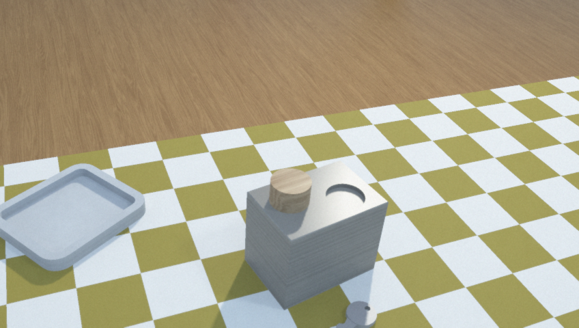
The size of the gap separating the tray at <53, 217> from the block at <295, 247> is 9.1 cm.
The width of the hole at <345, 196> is 2.7 cm.
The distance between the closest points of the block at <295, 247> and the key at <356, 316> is 2.0 cm.
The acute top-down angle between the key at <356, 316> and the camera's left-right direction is 52 deg.
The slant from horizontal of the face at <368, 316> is 0 deg.
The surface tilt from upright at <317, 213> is 90 deg.
